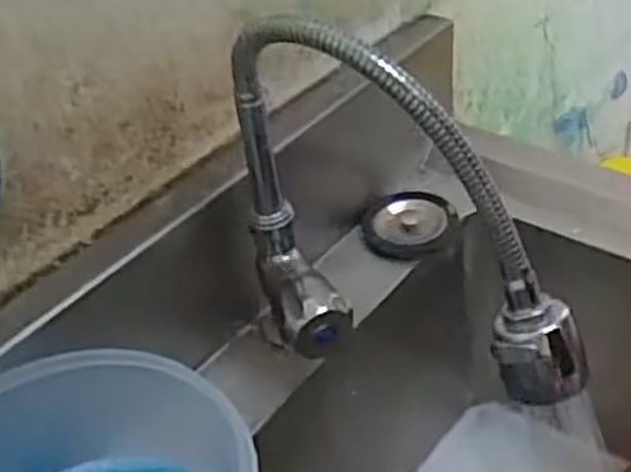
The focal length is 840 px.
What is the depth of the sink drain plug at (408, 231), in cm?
69.3
